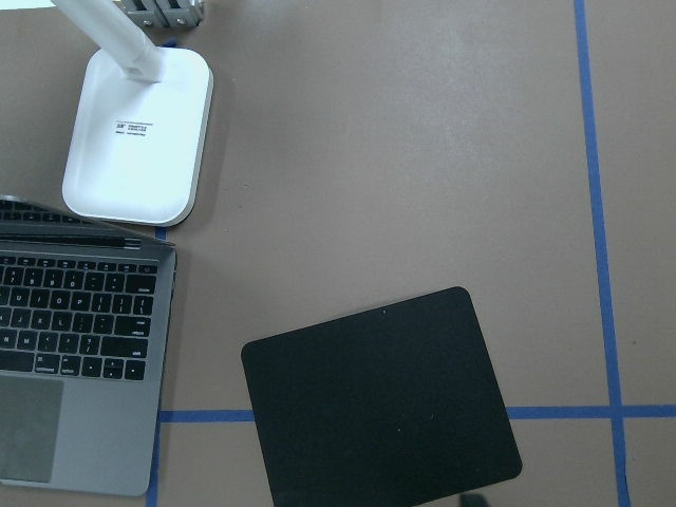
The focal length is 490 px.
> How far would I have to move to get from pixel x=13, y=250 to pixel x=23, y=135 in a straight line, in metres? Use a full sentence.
A string stretched from pixel x=13, y=250 to pixel x=23, y=135 would measure 0.115 metres.
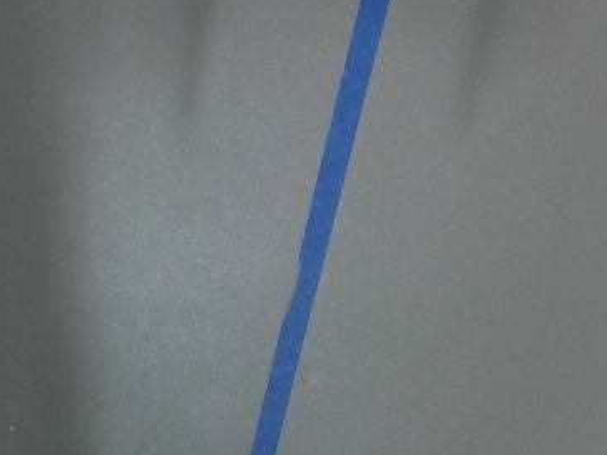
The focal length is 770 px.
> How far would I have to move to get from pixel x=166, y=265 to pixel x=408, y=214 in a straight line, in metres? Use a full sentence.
A string stretched from pixel x=166, y=265 to pixel x=408, y=214 would measure 0.092 metres.
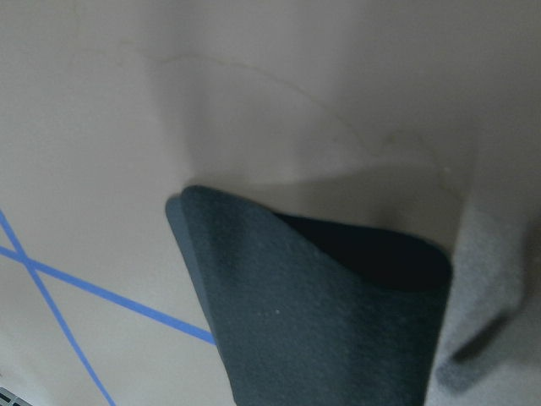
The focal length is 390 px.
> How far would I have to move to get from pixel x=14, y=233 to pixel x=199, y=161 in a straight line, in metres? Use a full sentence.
A string stretched from pixel x=14, y=233 to pixel x=199, y=161 would measure 0.169 metres.
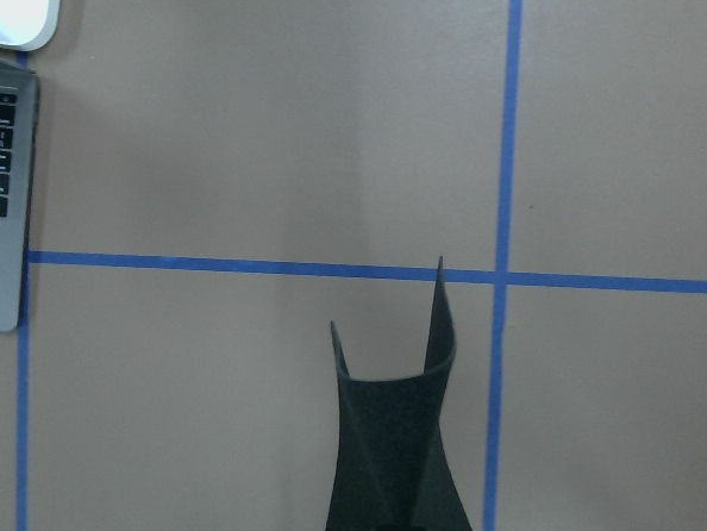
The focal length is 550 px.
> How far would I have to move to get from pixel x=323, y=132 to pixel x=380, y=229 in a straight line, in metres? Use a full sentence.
A string stretched from pixel x=323, y=132 to pixel x=380, y=229 would measure 0.088 metres.
